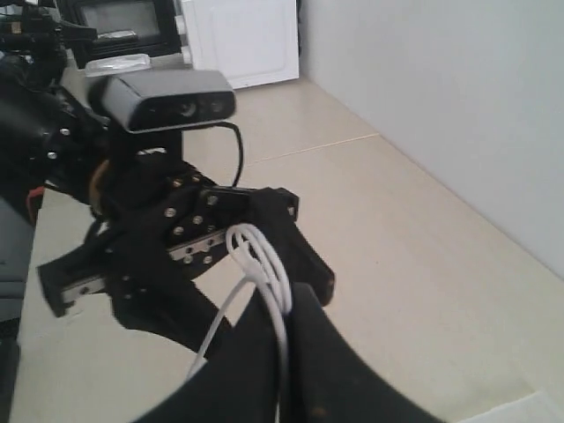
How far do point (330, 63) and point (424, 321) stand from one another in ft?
2.47

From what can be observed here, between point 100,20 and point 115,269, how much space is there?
4.721 ft

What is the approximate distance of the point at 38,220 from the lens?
76.6 centimetres

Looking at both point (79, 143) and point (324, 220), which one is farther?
point (324, 220)

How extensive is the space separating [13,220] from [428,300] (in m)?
1.18

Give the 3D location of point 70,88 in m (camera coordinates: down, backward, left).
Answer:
(-0.319, -1.312, 0.628)

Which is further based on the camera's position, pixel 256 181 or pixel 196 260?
pixel 256 181

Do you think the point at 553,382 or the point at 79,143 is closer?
the point at 79,143

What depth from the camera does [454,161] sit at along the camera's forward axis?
0.75 m

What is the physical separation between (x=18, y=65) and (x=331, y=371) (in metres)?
1.12

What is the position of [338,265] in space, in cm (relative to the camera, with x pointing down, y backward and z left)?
(10.4, -63.7, -8.5)

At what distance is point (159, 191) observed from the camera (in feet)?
0.84

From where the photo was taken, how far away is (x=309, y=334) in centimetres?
8.8

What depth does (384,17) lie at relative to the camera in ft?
2.76

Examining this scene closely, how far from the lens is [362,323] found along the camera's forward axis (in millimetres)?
551

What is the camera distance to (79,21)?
1407 millimetres

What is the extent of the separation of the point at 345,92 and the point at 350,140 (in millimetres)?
190

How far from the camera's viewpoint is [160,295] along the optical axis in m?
0.22

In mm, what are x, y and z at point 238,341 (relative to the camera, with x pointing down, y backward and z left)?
(29, -85, 8)

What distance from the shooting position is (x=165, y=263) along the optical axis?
226 mm

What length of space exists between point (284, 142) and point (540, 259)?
53.1 cm

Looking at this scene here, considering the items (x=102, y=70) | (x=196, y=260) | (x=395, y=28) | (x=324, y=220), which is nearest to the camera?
(x=196, y=260)

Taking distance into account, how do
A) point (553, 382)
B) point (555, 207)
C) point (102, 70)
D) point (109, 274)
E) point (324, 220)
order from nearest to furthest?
point (109, 274) → point (553, 382) → point (555, 207) → point (324, 220) → point (102, 70)
